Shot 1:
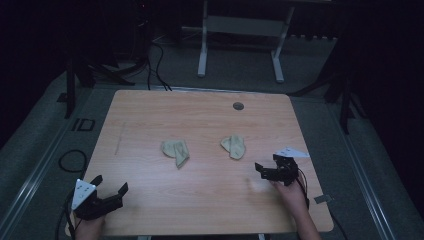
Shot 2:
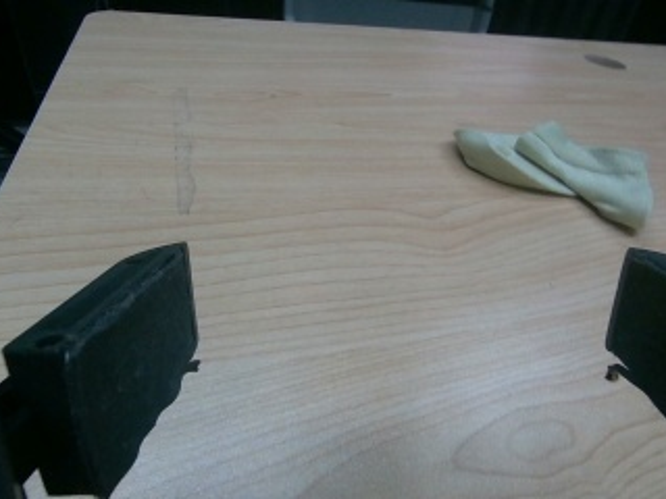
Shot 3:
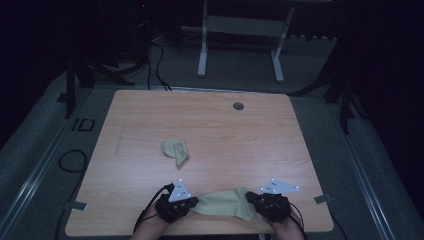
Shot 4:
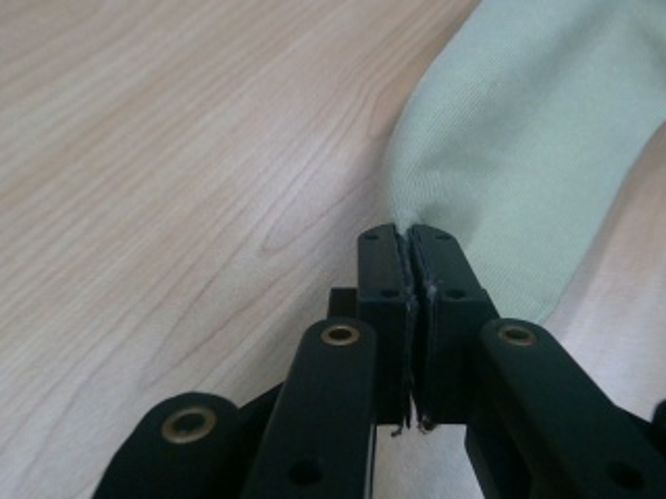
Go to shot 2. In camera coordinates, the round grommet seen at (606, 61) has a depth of 52.1 cm.
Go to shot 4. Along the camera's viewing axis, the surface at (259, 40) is 18.9 cm out.
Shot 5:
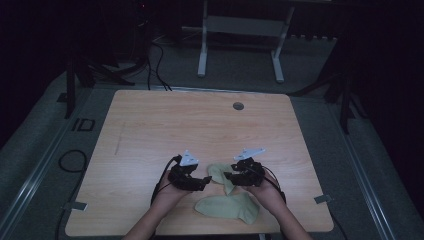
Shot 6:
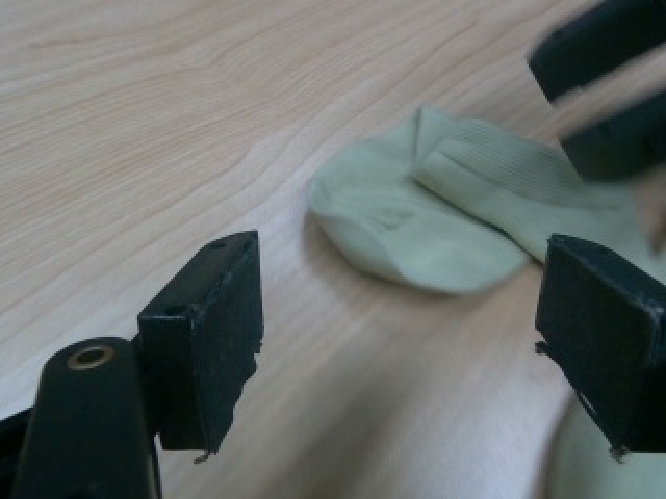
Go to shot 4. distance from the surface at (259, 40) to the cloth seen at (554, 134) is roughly 12.3 cm
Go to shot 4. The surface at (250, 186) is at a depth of 15.3 cm.
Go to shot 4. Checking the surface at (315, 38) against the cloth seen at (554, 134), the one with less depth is the cloth seen at (554, 134).
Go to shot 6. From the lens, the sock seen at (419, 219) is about 16.8 cm away.
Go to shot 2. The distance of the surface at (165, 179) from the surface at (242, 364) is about 12.3 cm.
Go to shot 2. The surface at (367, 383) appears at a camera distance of 15.4 cm.
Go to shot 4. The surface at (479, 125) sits 13.3 cm from the camera.
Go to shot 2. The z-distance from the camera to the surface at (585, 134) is 34.1 cm.
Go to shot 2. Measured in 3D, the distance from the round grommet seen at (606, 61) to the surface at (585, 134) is 26.1 cm.
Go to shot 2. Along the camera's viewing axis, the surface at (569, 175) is 26.4 cm out.
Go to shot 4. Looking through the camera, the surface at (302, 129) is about 16.6 cm away.
